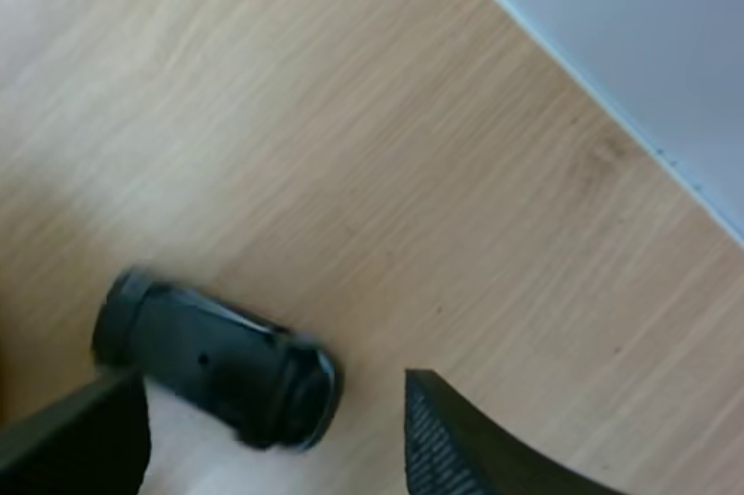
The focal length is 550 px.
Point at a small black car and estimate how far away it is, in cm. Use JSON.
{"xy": [218, 359], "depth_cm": 14.9}
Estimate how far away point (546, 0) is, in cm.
15.6
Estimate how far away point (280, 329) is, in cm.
15.5
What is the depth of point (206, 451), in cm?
15.7
